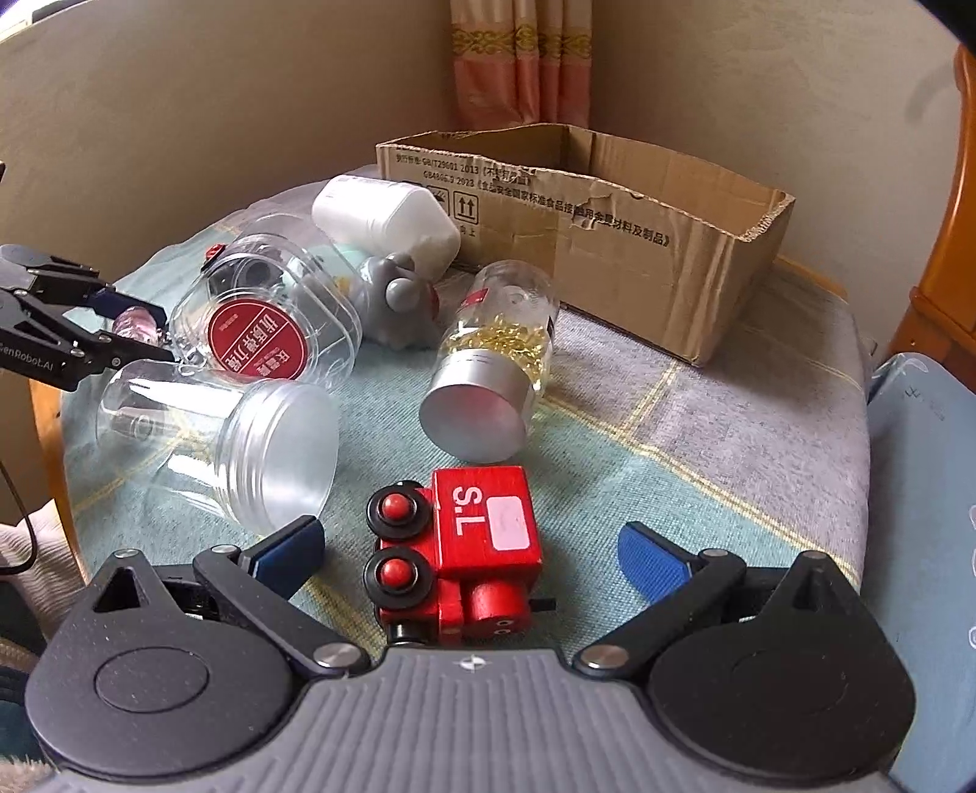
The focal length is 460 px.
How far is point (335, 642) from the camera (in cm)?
6.0
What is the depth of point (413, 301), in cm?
20.9
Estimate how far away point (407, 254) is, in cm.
22.5
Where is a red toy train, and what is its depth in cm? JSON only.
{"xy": [452, 571], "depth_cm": 11.6}
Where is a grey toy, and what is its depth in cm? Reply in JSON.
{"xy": [394, 304], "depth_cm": 20.5}
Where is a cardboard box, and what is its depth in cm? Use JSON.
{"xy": [648, 238], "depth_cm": 19.4}
